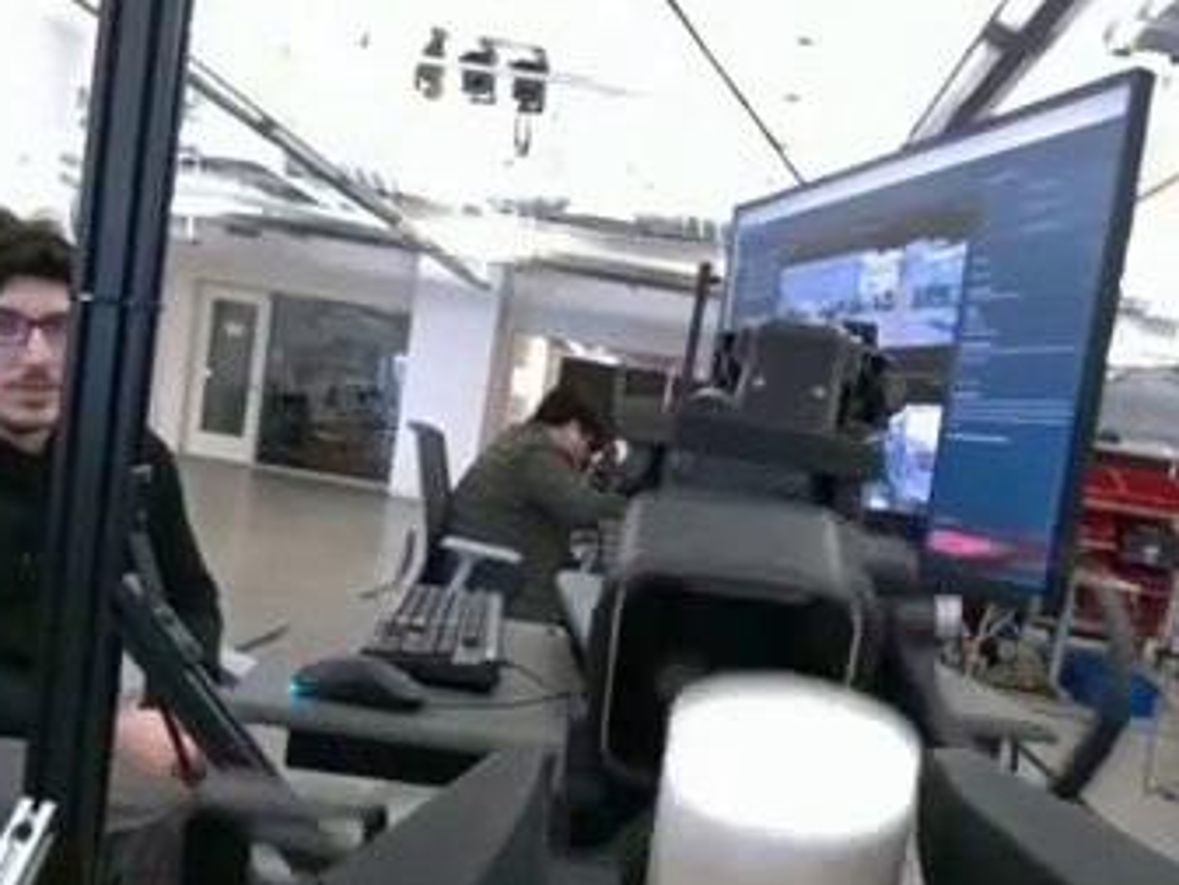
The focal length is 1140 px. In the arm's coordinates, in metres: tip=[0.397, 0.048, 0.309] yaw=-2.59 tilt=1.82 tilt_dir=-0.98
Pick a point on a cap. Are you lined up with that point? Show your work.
Cap: at (785, 788)
Going straight down, the gripper lands at: (736, 789)
Gap right in the image ~ 0.002 m
Gap up in the image ~ -0.010 m
Image right, in the arm's axes = (cos(yaw), sin(yaw)) = (cos(-2.59), sin(-2.59)) = (-0.852, -0.524)
Image up, in the arm's axes = (-sin(yaw), cos(yaw)) = (0.524, -0.852)
Move = gap right * image right + gap up * image up = 0.002 * (-0.852, -0.524) + (-0.010) * (0.524, -0.852) = (-0.007, 0.007) m
Goal = tip + move = (0.397, 0.048) + (-0.007, 0.007) = (0.390, 0.055) m
Length of the move = sqrt((-0.007)**2 + 0.007**2) = 0.010 m
Lined up (within 0.02 m)? 0.010 < 0.02, so yes
